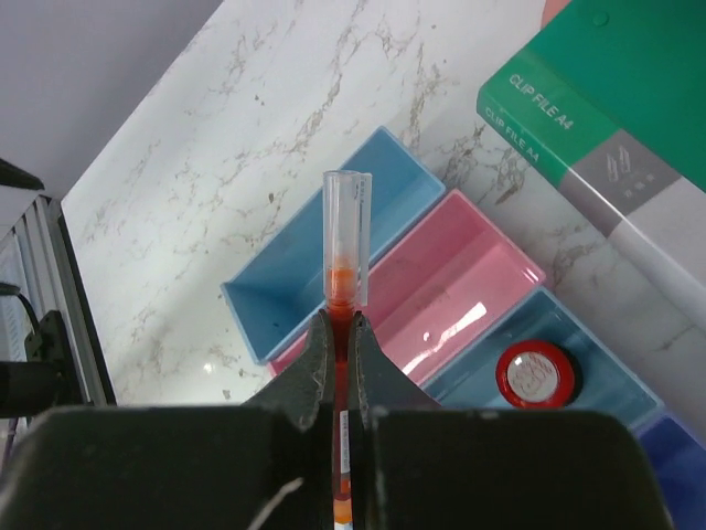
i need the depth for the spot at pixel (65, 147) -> Roughly 24.7 inches from the viewpoint.
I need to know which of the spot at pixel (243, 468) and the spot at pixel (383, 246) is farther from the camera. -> The farther one is the spot at pixel (383, 246).
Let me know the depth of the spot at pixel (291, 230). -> I'd say 12.5 inches.
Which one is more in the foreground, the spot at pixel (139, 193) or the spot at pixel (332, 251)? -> The spot at pixel (332, 251) is nearer the lens.
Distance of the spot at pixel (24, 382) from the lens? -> I'd estimate 18.2 inches.
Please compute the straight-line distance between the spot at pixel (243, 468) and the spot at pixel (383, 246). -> Around 9.3 inches, point to point.
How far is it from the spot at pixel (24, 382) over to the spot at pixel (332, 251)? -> They're about 19.5 inches apart.
